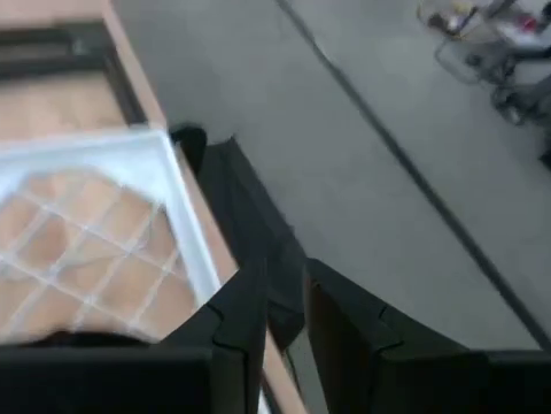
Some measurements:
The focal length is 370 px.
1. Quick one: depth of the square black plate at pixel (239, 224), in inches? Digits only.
32.3
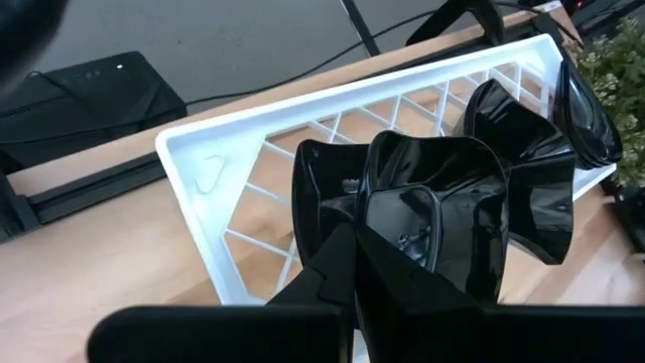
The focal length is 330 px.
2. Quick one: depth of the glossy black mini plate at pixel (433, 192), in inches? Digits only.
5.0
